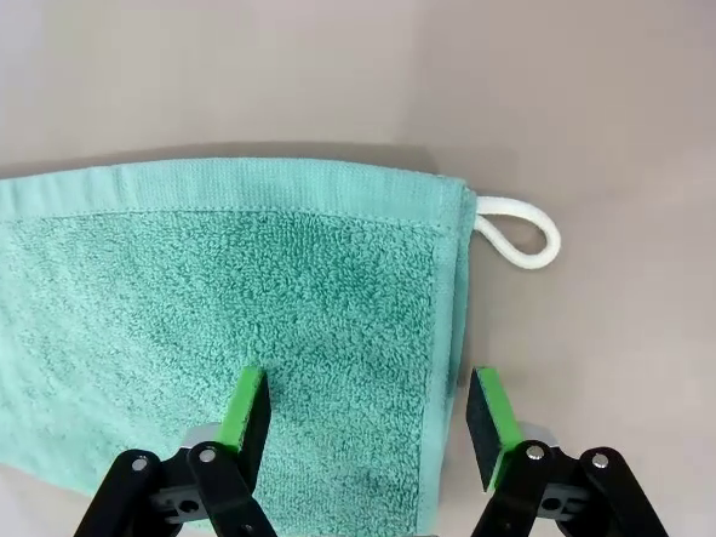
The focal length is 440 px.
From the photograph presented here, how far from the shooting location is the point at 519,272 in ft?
0.460

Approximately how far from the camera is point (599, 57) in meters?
0.113

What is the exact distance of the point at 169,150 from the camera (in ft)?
0.454

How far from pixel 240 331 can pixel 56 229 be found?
0.294 feet

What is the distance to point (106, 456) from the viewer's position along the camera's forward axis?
182 millimetres

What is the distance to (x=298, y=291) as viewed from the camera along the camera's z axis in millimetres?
141

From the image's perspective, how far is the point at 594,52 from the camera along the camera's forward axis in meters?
0.113

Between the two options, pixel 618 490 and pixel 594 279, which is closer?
pixel 618 490

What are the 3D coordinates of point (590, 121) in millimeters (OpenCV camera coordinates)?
(74, -47, 121)

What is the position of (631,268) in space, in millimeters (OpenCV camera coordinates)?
(97, 0, 135)

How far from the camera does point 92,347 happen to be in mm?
162

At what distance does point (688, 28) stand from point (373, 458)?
197mm

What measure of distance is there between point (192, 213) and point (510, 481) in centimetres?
12.3

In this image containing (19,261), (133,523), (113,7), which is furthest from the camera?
(19,261)

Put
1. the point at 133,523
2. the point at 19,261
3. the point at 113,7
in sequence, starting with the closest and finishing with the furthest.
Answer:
the point at 133,523
the point at 113,7
the point at 19,261

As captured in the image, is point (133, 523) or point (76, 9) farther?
point (76, 9)

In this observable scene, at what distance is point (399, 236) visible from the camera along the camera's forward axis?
132 millimetres

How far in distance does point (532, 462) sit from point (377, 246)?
0.076m

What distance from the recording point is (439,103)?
0.410 ft

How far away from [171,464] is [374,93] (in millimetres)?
118

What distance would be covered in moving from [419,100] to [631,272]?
9.5 centimetres

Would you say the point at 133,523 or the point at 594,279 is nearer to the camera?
the point at 133,523

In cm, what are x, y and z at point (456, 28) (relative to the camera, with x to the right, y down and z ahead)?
(3.0, -7.2, 11.7)
